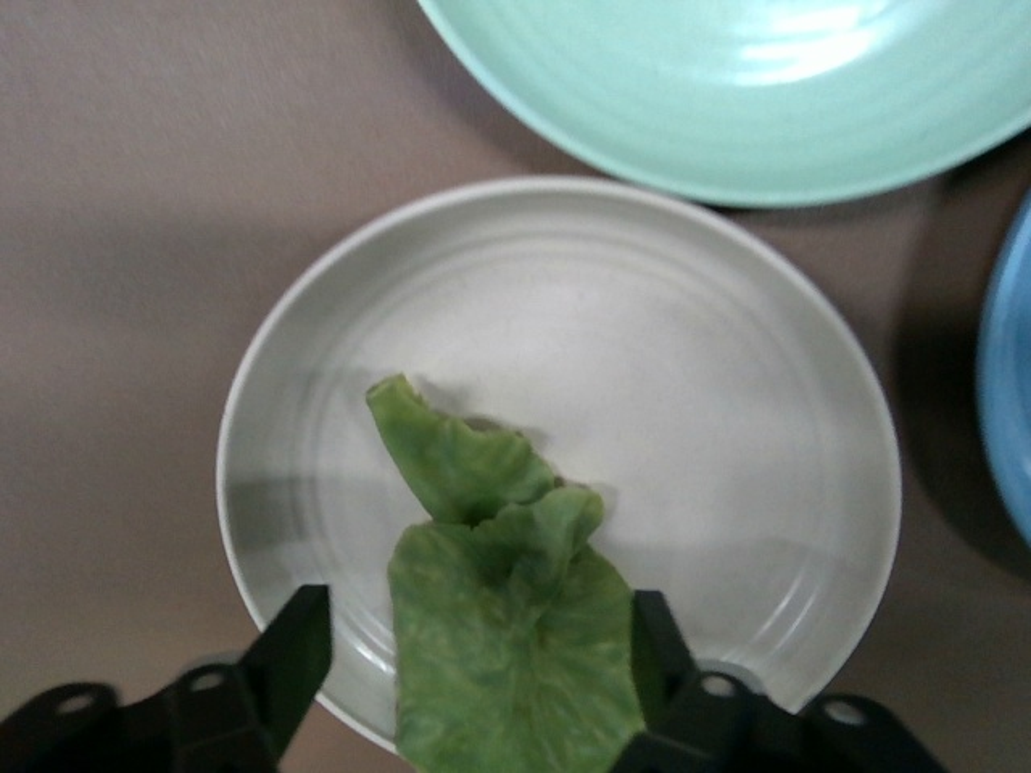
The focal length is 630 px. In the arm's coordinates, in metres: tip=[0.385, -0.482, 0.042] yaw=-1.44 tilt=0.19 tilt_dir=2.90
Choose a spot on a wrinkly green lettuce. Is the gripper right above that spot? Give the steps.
Wrinkly green lettuce: pixel (501, 612)
Spot straight below the gripper: (491, 581)
Error right in the picture ≈ 0.003 m
Error up in the picture ≈ -0.009 m
Picture right, in the arm's axes = (cos(yaw), sin(yaw)) = (cos(-1.44), sin(-1.44)) = (0.130, -0.991)
Picture up, in the arm's axes = (-sin(yaw), cos(yaw)) = (0.991, 0.130)
Move = error right × picture right + error up × picture up = 0.003 × (0.130, -0.991) + (-0.009) × (0.991, 0.130) = (-0.009, -0.004) m
New position = tip + move = (0.385, -0.482) + (-0.009, -0.004) = (0.376, -0.486) m
Distance to move = √((-0.009)² + (-0.004)²) = 0.010 m
Lined up (within 0.02 m)? 0.010 < 0.02, so yes
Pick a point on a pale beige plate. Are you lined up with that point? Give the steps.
Pale beige plate: pixel (693, 371)
Spot straight below the gripper: (491, 581)
Error right in the picture ≈ 0.058 m
Error up in the picture ≈ 0.060 m
Picture right, in the arm's axes = (cos(yaw), sin(yaw)) = (cos(-1.44), sin(-1.44)) = (0.130, -0.991)
Picture up, in the arm's axes = (-sin(yaw), cos(yaw)) = (0.991, 0.130)
Move = error right × picture right + error up × picture up = 0.058 × (0.130, -0.991) + 0.060 × (0.991, 0.130) = (0.067, -0.050) m
New position = tip + move = (0.385, -0.482) + (0.067, -0.050) = (0.452, -0.532) m
Distance to move = √(0.067² + (-0.050)²) = 0.084 m
Lined up (within 0.02 m)? 0.084 ≥ 0.02, so no
